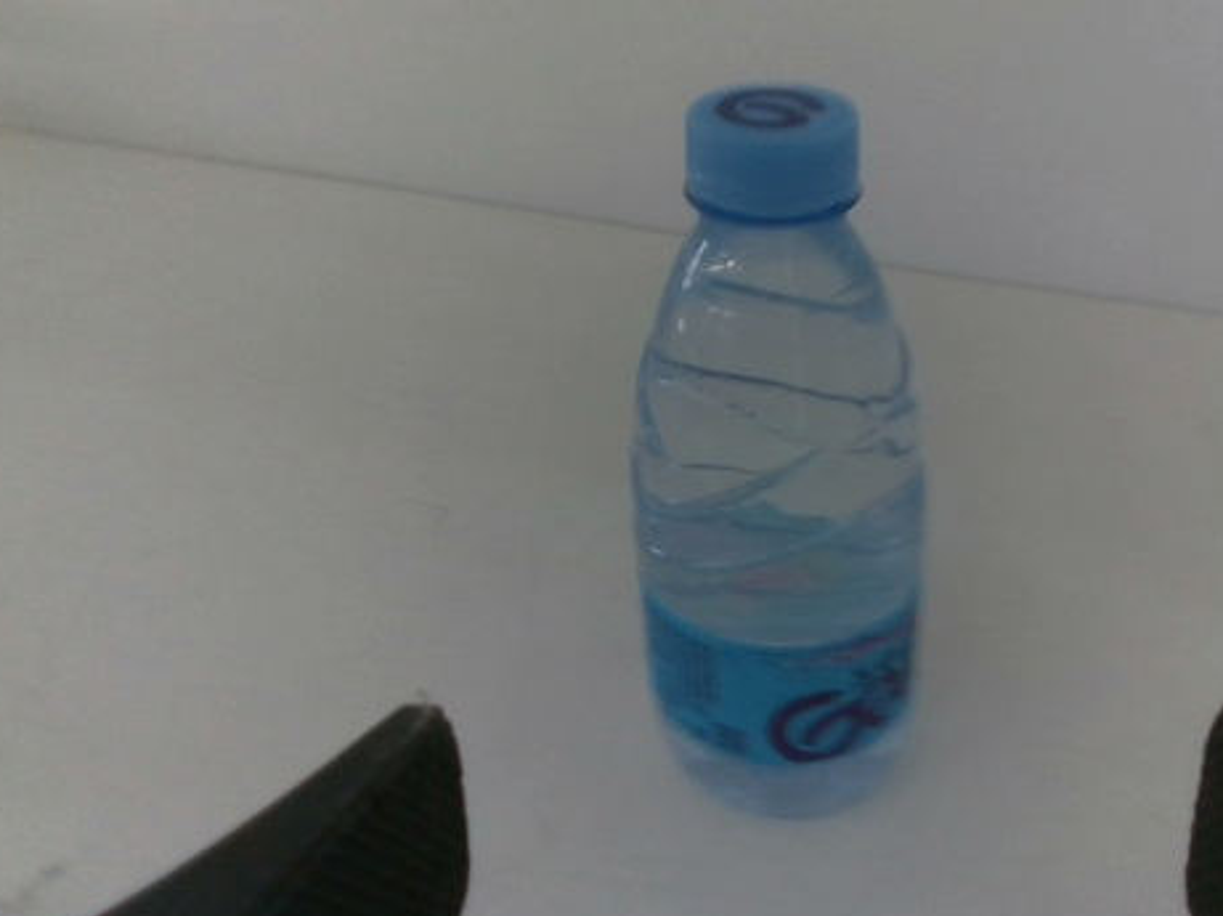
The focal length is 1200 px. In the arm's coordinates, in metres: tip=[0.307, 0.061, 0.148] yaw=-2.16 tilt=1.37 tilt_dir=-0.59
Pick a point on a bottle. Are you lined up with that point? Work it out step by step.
Bottle: at (810, 407)
Going straight down, the gripper lands: below the picture
Gap right in the picture ≈ 0.002 m
Gap up in the picture ≈ 0.117 m
Picture right, in the arm's axes = (cos(yaw), sin(yaw)) = (cos(-2.16), sin(-2.16)) = (-0.556, -0.831)
Picture up, in the arm's axes = (-sin(yaw), cos(yaw)) = (0.831, -0.556)
Move = gap right · picture right + gap up · picture up = 0.002 · (-0.556, -0.831) + 0.117 · (0.831, -0.556) = (0.096, -0.067) m
Goal = tip + move = (0.307, 0.061) + (0.096, -0.067) = (0.403, -0.006) m
Length of the move = √(0.096² + (-0.067)²) = 0.117 m
Lined up (within 0.02 m)? 0.117 ≥ 0.02, so no
